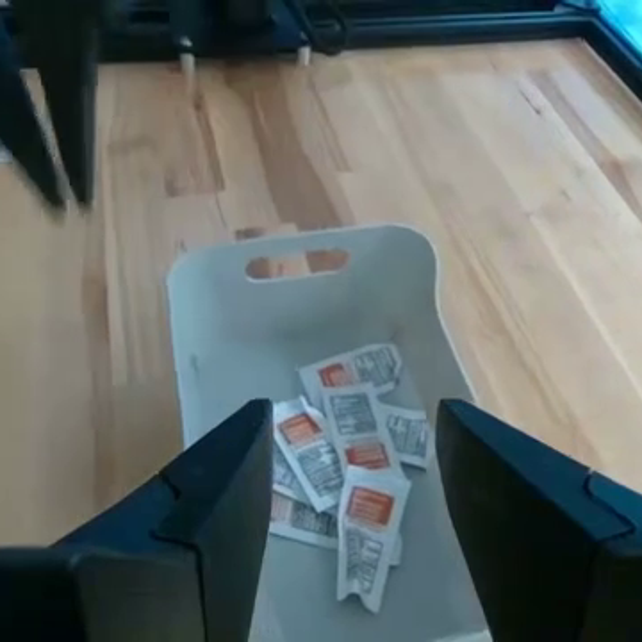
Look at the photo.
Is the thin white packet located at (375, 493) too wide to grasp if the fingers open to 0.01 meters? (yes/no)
Yes
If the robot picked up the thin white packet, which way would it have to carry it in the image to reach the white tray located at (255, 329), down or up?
up
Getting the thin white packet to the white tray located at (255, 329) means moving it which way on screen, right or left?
left
